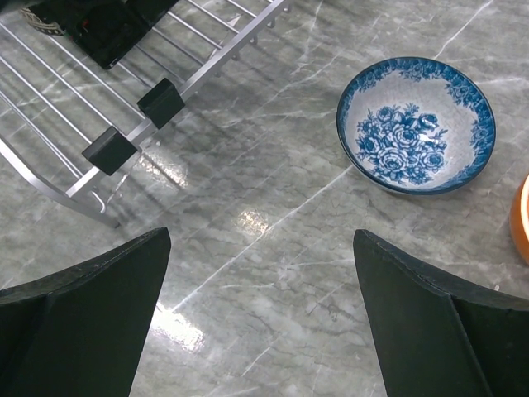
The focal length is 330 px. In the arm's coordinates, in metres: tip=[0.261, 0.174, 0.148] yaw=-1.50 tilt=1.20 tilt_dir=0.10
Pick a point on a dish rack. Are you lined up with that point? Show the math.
Dish rack: at (48, 78)
Where the gripper would land if lowered vertically: (281, 268)
Offset right in the image ~ -0.258 m
Offset up in the image ~ 0.208 m
Image right, in the arm's axes = (cos(yaw), sin(yaw)) = (cos(-1.50), sin(-1.50)) = (0.071, -0.997)
Image up, in the arm's axes = (-sin(yaw), cos(yaw)) = (0.997, 0.071)
Move = offset right * image right + offset up * image up = -0.258 * (0.071, -0.997) + 0.208 * (0.997, 0.071) = (0.189, 0.272) m
Target = tip + move = (0.261, 0.174) + (0.189, 0.272) = (0.450, 0.446) m
Distance to move = sqrt(0.189**2 + 0.272**2) = 0.331 m
Lined up (within 0.02 m)? 0.331 >= 0.02, so no
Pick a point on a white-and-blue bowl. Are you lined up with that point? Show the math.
White-and-blue bowl: at (416, 124)
Where the gripper would land if lowered vertically: (281, 268)
Offset right in the image ~ 0.125 m
Offset up in the image ~ 0.125 m
Image right, in the arm's axes = (cos(yaw), sin(yaw)) = (cos(-1.50), sin(-1.50)) = (0.071, -0.997)
Image up, in the arm's axes = (-sin(yaw), cos(yaw)) = (0.997, 0.071)
Move = offset right * image right + offset up * image up = 0.125 * (0.071, -0.997) + 0.125 * (0.997, 0.071) = (0.134, -0.116) m
Target = tip + move = (0.261, 0.174) + (0.134, -0.116) = (0.395, 0.058) m
Distance to move = sqrt(0.134**2 + (-0.116)**2) = 0.177 m
Lined up (within 0.02 m)? 0.177 >= 0.02, so no
